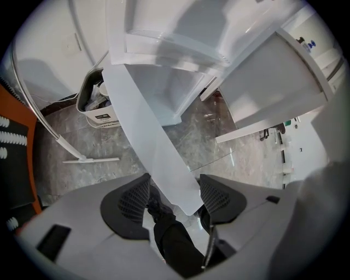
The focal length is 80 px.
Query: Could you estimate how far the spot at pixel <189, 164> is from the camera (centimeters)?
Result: 52.5cm or so.
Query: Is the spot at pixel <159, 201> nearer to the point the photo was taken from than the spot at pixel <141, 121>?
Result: no
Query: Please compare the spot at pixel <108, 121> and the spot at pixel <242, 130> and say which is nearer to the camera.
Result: the spot at pixel <108, 121>
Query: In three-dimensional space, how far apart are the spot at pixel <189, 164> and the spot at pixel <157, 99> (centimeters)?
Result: Estimated: 45.7cm.
